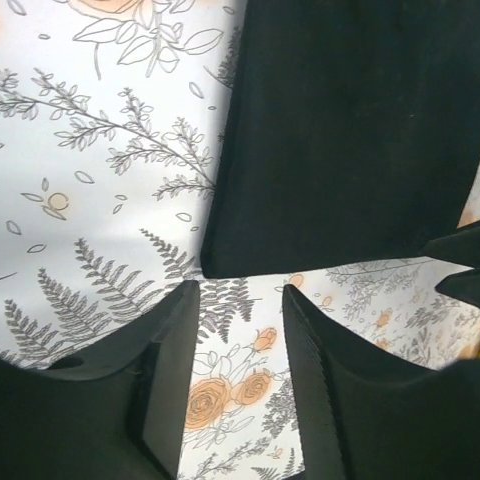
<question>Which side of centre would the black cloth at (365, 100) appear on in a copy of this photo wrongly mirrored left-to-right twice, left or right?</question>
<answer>right</answer>
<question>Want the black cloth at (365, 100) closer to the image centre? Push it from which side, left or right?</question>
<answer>right</answer>
